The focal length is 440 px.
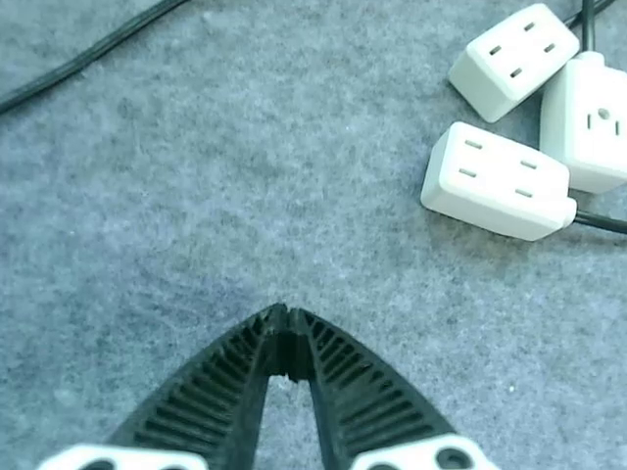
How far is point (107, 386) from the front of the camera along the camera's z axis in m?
0.155

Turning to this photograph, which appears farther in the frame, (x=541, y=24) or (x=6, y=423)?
(x=541, y=24)

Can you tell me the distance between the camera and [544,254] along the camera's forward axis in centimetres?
19.2

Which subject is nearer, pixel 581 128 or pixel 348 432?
pixel 348 432

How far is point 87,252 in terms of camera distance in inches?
6.49

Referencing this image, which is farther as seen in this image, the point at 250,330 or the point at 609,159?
the point at 609,159

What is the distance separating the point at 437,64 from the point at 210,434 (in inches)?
7.40

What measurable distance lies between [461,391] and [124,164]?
0.521ft

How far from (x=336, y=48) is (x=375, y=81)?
0.023 meters

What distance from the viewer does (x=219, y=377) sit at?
0.098m

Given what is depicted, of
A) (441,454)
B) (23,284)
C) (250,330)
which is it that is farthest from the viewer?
(23,284)

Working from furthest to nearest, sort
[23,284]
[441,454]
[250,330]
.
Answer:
[23,284]
[250,330]
[441,454]

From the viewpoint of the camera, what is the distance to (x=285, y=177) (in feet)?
0.600

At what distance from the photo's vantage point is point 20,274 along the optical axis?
159 mm

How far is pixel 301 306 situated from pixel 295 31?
12.3cm

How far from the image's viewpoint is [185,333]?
16.3cm

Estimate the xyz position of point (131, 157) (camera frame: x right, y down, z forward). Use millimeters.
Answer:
(-76, -31, 175)

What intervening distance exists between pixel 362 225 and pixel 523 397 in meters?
0.093

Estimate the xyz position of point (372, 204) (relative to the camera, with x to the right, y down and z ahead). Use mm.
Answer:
(20, -14, 186)

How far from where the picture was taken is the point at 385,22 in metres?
0.209

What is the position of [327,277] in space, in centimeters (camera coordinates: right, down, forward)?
(0.1, 1.6, 17.6)

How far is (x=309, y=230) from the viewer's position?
0.179 meters

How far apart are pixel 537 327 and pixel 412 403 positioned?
0.116 meters
